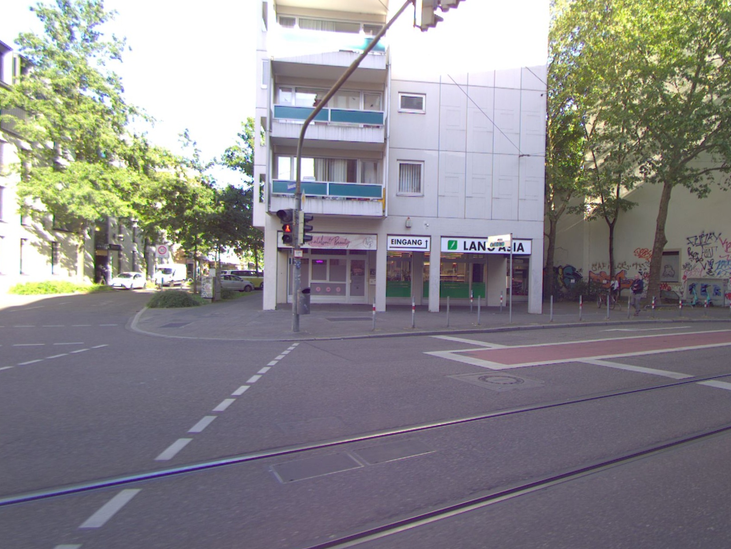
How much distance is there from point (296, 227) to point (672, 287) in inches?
1067

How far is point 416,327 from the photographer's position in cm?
1345

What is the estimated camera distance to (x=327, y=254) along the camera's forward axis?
23.5m

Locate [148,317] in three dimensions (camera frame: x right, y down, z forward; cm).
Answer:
(-740, 140, 1611)

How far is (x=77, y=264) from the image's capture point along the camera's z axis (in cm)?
3544

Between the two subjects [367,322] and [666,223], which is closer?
[367,322]

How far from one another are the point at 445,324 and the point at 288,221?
18.6 feet

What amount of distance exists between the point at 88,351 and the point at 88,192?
2647cm

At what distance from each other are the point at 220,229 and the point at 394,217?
1417 cm

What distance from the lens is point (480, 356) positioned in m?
8.80

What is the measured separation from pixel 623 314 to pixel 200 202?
2337cm

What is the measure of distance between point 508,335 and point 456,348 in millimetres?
3192

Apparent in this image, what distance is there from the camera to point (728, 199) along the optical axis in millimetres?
25805

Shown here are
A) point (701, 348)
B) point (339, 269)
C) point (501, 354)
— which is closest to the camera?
point (501, 354)

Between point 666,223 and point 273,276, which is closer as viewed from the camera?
point 273,276

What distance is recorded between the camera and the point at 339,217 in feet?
63.1

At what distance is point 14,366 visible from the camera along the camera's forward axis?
7.42 metres

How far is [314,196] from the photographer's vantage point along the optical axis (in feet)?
63.9

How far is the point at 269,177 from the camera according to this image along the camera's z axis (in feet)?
60.9

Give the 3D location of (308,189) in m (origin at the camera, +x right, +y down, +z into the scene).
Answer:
(-2.17, -3.16, 17.81)

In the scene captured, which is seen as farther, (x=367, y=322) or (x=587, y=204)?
(x=587, y=204)

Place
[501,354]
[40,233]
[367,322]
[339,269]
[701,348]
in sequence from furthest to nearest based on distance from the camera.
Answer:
[40,233]
[339,269]
[367,322]
[701,348]
[501,354]

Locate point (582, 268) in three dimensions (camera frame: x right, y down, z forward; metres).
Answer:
(16.56, -0.46, 34.10)
